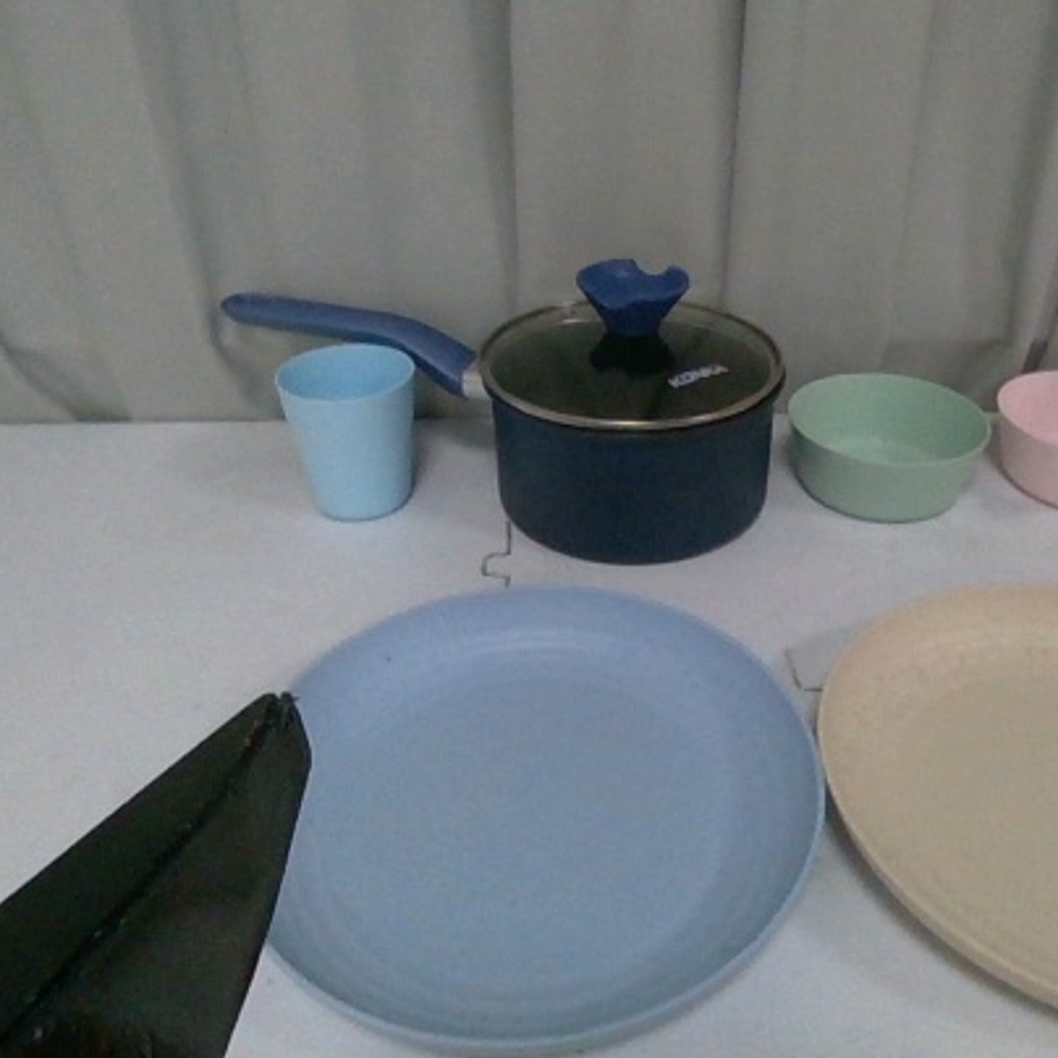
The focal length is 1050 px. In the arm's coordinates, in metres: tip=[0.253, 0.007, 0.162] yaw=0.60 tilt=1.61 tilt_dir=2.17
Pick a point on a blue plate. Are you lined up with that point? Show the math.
Blue plate: pixel (538, 813)
Spot straight below the gripper: below the picture
Gap right in the picture ≈ -0.032 m
Gap up in the picture ≈ 0.231 m
Picture right, in the arm's axes = (cos(yaw), sin(yaw)) = (cos(0.60), sin(0.60)) = (0.825, 0.565)
Picture up, in the arm's axes = (-sin(yaw), cos(yaw)) = (-0.565, 0.825)
Move = gap right · picture right + gap up · picture up = -0.032 · (0.825, 0.565) + 0.231 · (-0.565, 0.825) = (-0.157, 0.172) m
Target = tip + move = (0.253, 0.007) + (-0.157, 0.172) = (0.096, 0.179) m
Length of the move = √((-0.157)² + 0.172²) = 0.233 m
Lined up (within 0.02 m)? 0.233 ≥ 0.02, so no
